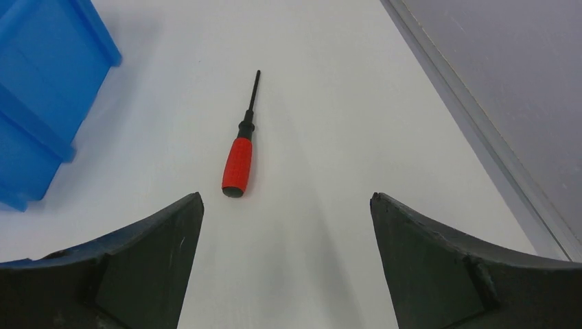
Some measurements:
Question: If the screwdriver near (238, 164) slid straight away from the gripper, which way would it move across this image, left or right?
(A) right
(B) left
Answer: (B) left

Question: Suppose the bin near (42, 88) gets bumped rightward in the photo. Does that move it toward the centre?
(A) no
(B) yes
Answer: (B) yes

